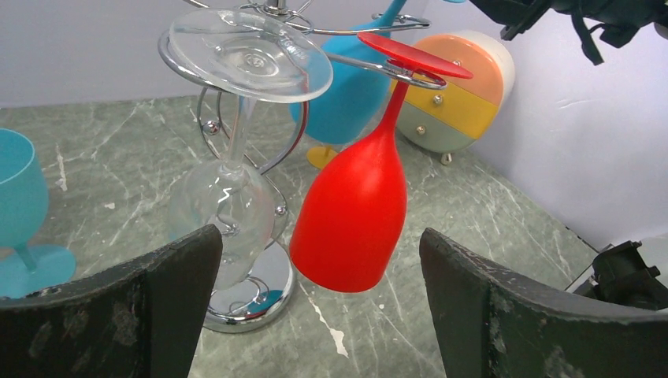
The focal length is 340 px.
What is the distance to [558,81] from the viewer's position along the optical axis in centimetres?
73.1

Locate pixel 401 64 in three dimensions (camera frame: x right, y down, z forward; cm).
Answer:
(3.7, -6.9, 18.4)

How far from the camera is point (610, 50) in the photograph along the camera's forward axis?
2.143 feet

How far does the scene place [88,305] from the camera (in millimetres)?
69

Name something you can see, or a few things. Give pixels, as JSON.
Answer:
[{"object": "red glass", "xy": [354, 213]}]

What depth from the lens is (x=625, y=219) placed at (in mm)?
692

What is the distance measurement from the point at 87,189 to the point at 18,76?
248 millimetres

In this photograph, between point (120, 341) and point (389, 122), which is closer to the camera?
point (120, 341)

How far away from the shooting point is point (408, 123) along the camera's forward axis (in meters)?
0.770

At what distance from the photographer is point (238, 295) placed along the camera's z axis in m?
0.400

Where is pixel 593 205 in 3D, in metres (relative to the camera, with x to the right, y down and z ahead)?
(0.566, 0.032, 0.730)

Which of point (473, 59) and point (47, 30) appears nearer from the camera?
point (47, 30)

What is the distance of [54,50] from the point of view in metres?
0.544

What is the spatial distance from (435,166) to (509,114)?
0.247m

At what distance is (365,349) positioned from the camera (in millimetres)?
415

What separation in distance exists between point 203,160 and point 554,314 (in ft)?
1.937

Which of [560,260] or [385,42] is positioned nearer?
[385,42]

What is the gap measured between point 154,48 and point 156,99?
9.8 centimetres
